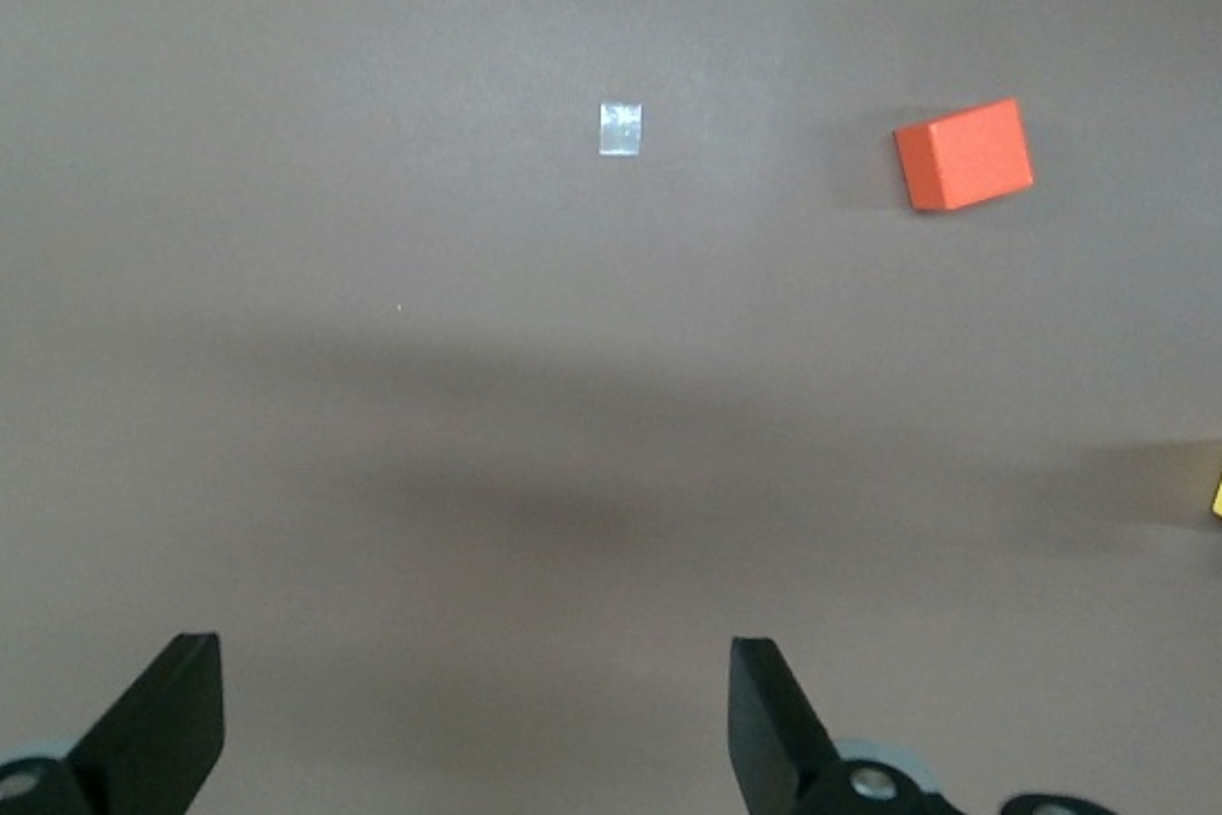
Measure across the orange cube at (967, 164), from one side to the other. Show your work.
Actual size: about 4.9 cm
Opposite edges: (955, 114), (977, 201)
Apparent size = sqrt((977 - 955)^2 + (201 - 114)^2) = 90 px
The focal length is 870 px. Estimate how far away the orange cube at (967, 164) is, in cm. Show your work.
Depth = focal length * actual size / apparent size = 870 * 4.9 / 90 = 47.4 cm
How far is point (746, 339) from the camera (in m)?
0.533
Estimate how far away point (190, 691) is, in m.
0.136
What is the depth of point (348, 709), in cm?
58.3
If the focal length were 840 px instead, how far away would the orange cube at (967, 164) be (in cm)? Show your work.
Depth = focal length * actual size / apparent size = 840 * 4.9 / 90 = 45.7 cm
